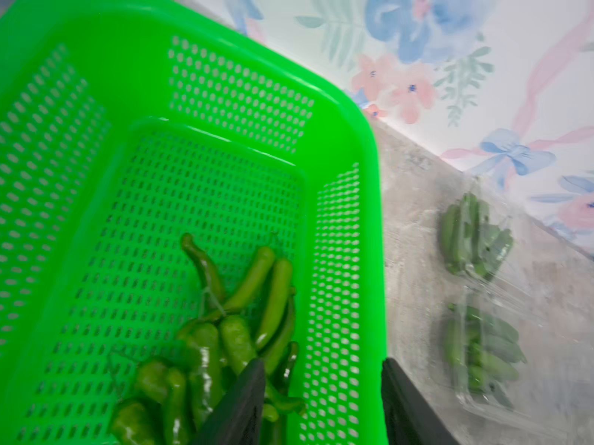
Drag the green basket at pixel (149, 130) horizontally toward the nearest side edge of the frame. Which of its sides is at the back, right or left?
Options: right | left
right
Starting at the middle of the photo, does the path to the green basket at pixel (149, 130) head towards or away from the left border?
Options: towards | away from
towards
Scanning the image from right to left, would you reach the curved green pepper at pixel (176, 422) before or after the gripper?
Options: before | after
after
